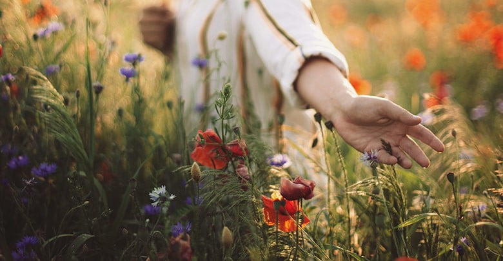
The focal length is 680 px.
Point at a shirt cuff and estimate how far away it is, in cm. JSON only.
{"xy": [298, 63], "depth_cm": 113.1}
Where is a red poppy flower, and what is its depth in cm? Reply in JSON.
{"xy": [282, 212], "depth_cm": 97.6}
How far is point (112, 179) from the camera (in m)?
1.242
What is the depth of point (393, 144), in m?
1.014
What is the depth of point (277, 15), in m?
1.243
